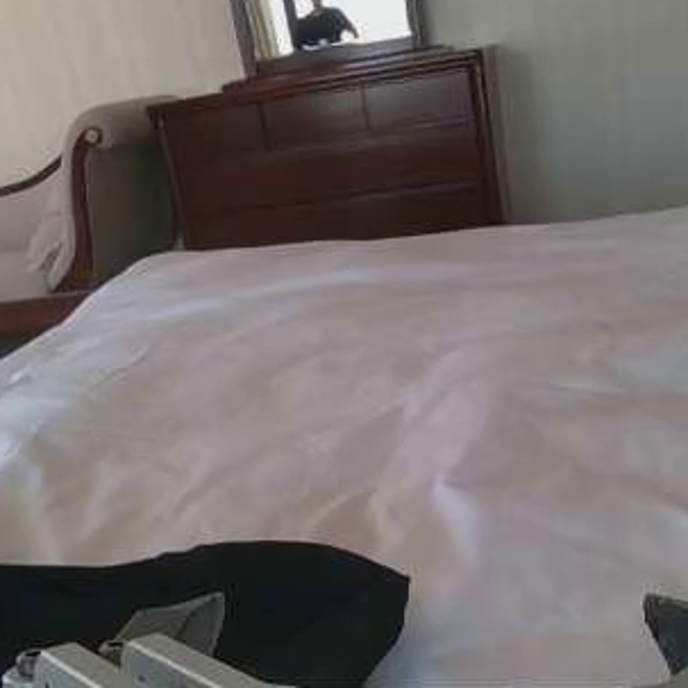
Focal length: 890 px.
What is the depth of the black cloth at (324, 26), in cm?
337.9
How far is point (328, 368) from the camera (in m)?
0.951
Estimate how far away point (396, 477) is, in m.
0.690
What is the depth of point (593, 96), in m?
3.247
